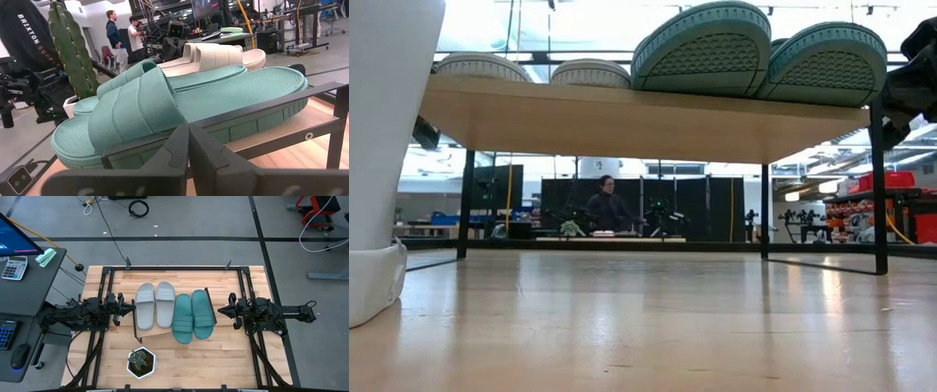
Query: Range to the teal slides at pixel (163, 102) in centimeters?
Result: 13.9
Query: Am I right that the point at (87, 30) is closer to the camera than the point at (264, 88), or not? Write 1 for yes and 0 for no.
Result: 0
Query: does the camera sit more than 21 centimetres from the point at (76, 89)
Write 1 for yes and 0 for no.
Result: 1
